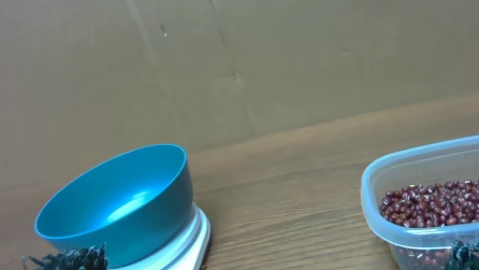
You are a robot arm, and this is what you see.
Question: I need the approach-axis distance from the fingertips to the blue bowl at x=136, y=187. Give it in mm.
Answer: About 315 mm.

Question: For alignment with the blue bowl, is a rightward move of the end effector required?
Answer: Nope.

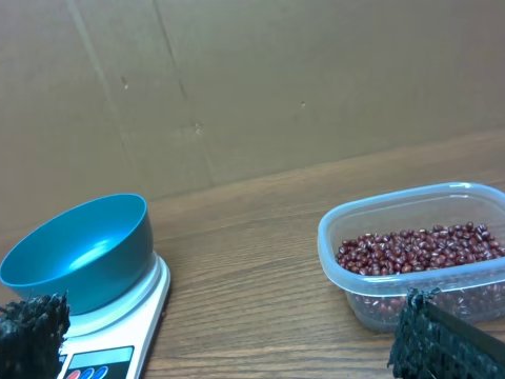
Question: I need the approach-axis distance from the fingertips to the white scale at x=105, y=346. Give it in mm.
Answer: About 162 mm.

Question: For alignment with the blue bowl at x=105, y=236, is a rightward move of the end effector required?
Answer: Nope.

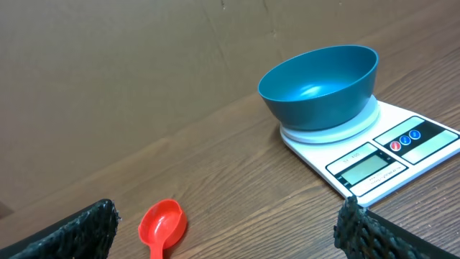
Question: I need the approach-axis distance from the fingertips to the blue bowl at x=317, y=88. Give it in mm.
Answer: About 326 mm.

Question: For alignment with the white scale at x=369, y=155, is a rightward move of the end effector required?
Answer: Yep.

